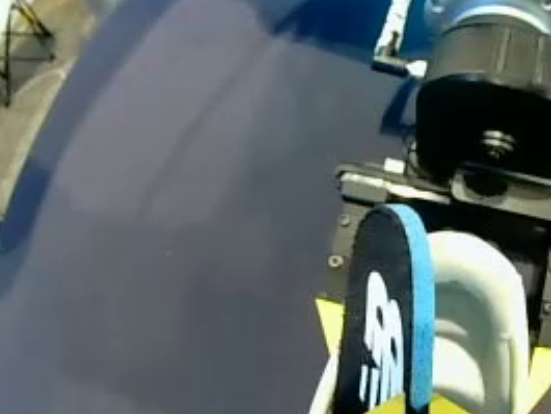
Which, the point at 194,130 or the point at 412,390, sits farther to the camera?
the point at 194,130

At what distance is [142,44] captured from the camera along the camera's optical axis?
1.354 feet

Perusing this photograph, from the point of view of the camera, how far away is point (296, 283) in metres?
0.253

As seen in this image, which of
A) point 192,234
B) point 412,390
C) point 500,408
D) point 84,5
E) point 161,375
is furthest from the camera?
point 84,5

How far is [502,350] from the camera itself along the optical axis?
11.2 centimetres

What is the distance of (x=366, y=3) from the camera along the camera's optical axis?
339 mm

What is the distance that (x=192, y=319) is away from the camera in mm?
267

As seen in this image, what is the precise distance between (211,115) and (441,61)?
8.66 inches

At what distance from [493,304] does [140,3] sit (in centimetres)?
49.3

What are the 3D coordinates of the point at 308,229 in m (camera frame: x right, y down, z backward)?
(0.020, 0.014, -0.265)

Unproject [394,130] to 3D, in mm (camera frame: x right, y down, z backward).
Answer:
(76, -51, -276)

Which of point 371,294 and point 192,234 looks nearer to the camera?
point 371,294

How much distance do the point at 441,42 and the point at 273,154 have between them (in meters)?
0.163

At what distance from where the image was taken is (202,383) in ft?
0.812

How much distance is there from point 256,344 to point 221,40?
0.260 meters

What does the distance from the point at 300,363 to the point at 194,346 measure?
0.228 ft

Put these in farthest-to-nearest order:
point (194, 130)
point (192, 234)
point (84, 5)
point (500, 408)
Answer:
1. point (84, 5)
2. point (194, 130)
3. point (192, 234)
4. point (500, 408)

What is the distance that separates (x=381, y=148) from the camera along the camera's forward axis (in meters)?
0.273

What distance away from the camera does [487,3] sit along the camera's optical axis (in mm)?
184

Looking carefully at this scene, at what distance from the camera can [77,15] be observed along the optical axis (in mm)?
2169

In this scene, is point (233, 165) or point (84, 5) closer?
point (233, 165)

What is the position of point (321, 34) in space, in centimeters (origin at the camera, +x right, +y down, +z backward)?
(3.0, -13.9, -33.7)

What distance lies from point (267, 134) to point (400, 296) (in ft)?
0.722
